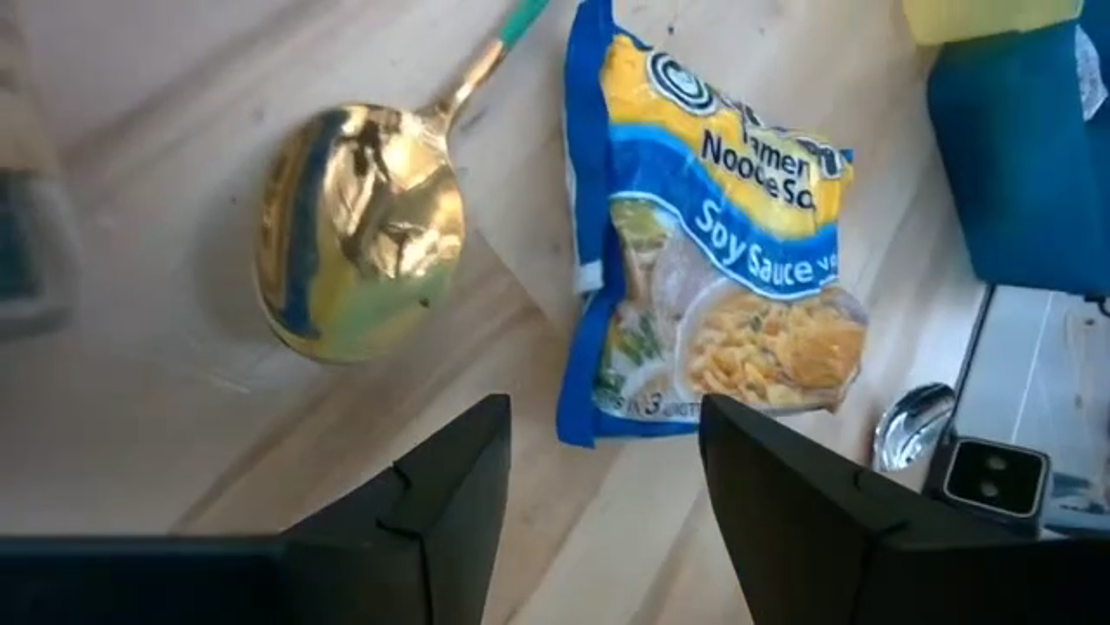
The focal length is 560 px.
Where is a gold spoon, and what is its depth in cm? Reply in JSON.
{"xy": [356, 226], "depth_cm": 9.9}
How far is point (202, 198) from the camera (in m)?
0.105
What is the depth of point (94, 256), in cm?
9.5
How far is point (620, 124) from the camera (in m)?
0.140
